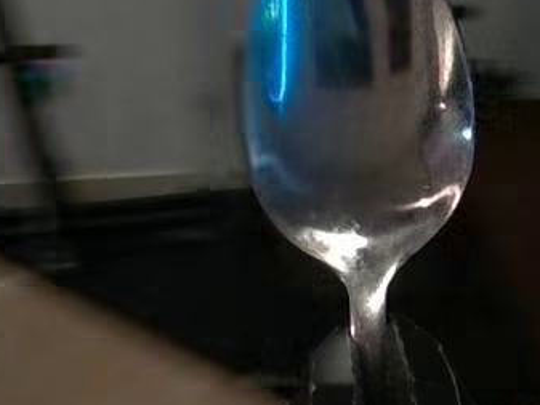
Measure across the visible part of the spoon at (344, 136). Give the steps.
Actual span ≈ 4.1 cm
Opposite edges: (247, 136), (473, 136)
Span in pixels = 473 − 247 = 226 px
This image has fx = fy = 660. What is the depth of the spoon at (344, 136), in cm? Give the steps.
Depth = focal length × actual span ÷ span in pixels = 660 × 4.1 ÷ 226 = 12.0 cm
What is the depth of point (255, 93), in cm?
12.2
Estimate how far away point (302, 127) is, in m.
0.12
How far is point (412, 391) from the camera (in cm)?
8.2
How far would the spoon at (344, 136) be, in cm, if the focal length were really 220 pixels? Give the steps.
Depth = focal length × actual span ÷ span in pixels = 220 × 4.1 ÷ 226 = 4.0 cm
